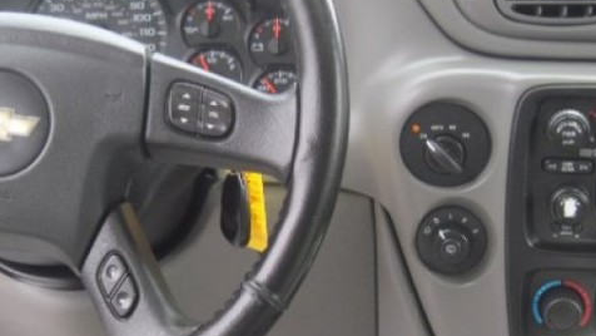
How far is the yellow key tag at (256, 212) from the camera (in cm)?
96.0
